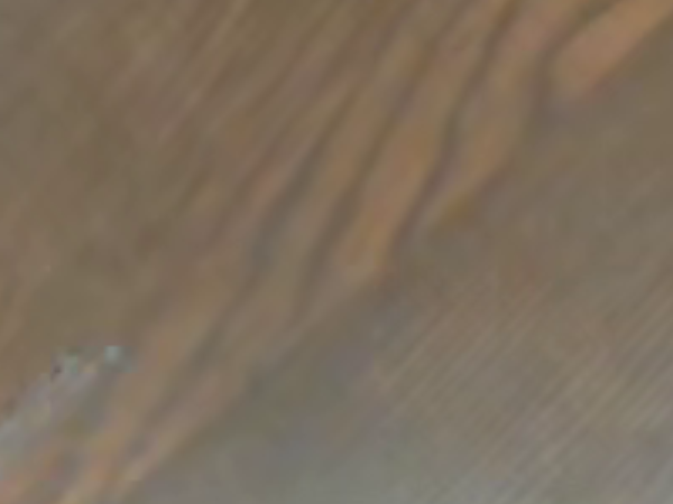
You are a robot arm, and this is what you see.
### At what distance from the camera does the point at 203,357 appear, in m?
about 0.415 meters

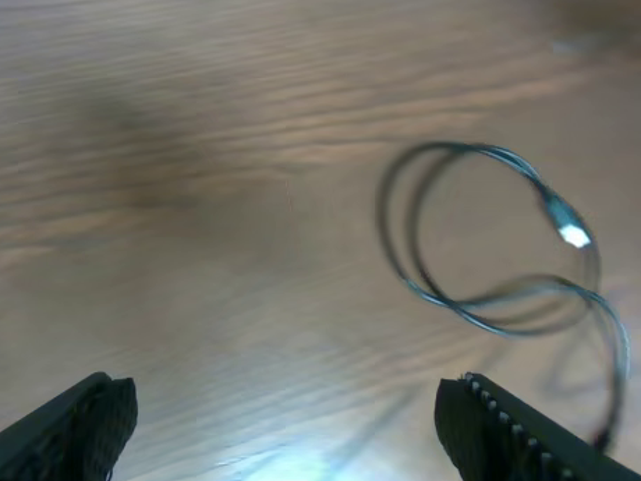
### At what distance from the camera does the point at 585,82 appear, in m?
about 0.452 meters

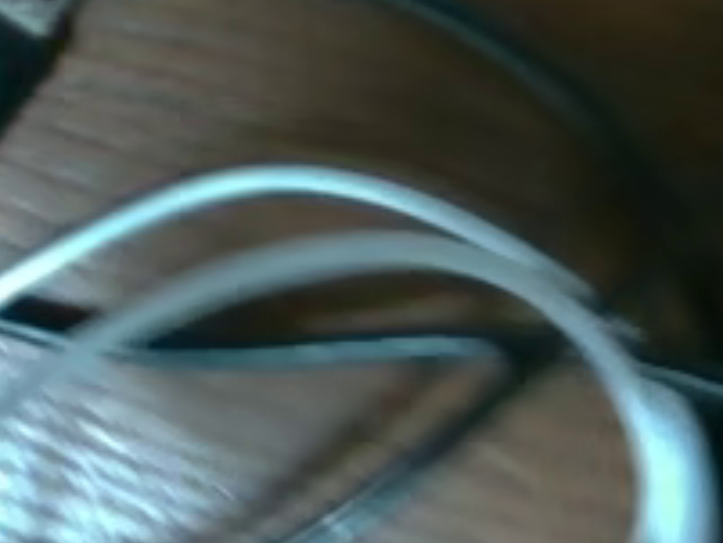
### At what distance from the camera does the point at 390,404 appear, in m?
about 0.159 meters

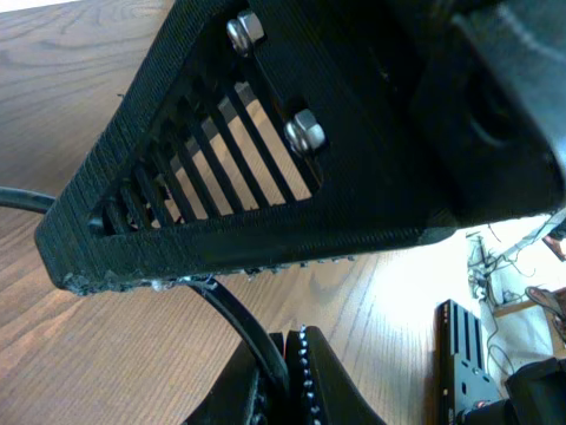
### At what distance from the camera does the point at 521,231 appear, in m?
about 2.909 meters

